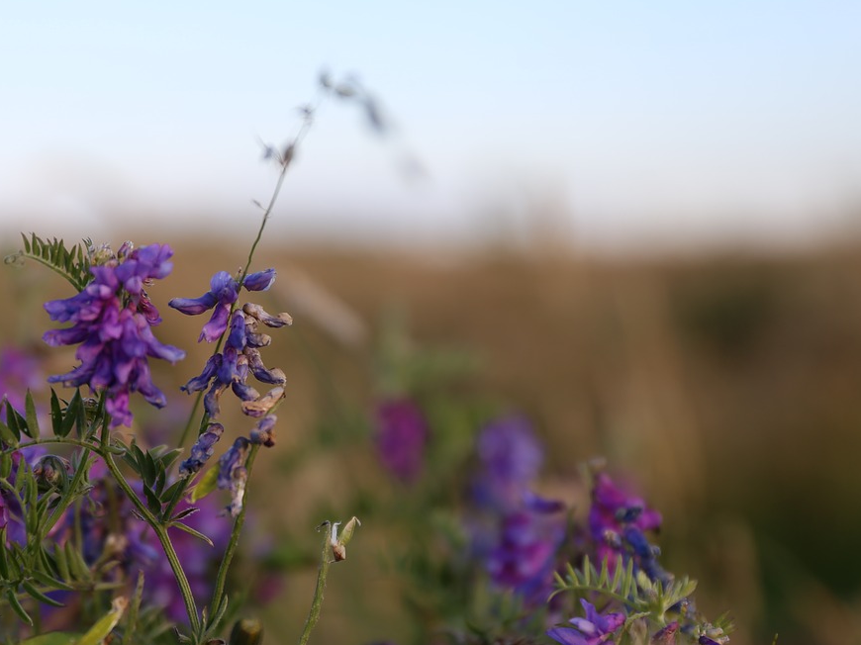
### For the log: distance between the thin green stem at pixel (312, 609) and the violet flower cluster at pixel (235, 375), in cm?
About 5.1 cm apart.

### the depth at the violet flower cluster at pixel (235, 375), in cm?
Maybe 30.3 cm.

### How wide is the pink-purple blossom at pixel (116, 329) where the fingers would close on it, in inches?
Probably around 1.1 in.

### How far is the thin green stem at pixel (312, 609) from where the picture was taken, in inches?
11.6 in from the camera.

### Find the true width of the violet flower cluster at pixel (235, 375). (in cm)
roughly 2.0 cm

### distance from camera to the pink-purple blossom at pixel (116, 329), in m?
It's 0.282 m away.

